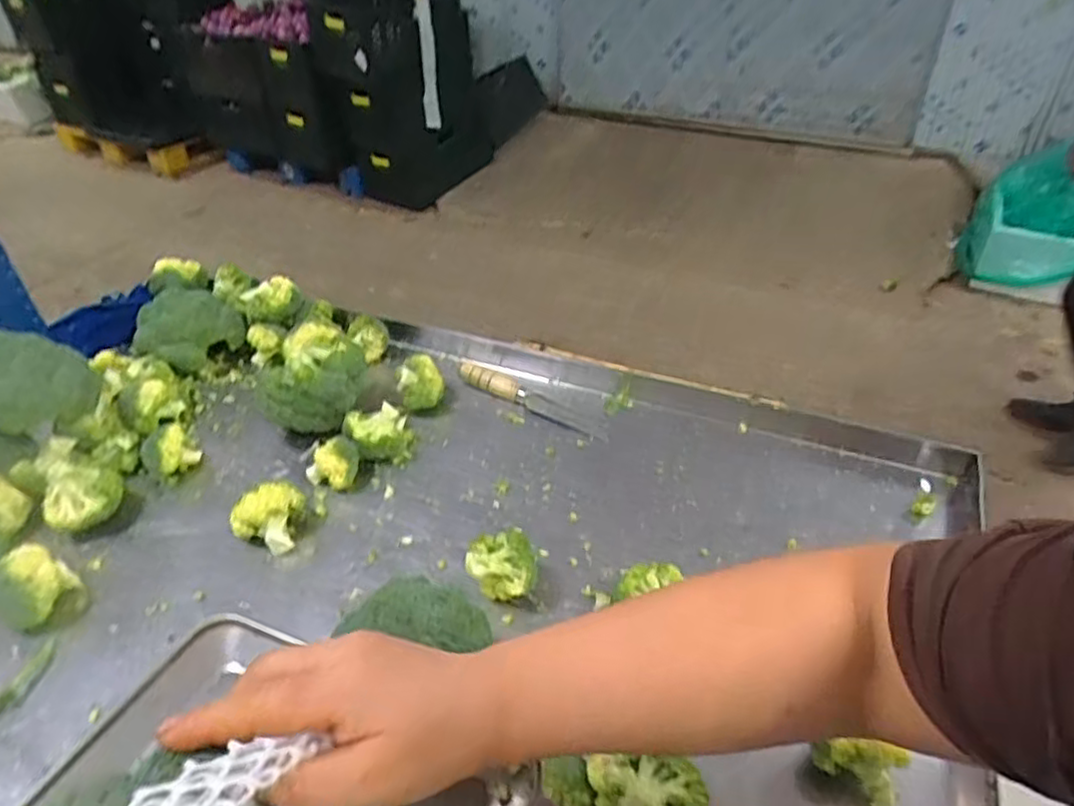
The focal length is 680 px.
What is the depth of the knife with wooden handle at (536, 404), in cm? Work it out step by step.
Edge pixels: (458, 368), (597, 432)
Real size ≈ 18.1 cm
Apparent size = √((597 − 458)² + (432 − 368)²) = 153 px
Distance from the camera = focal length × real size ÷ apparent size = 680 × 18.1 ÷ 153 = 80.4 cm
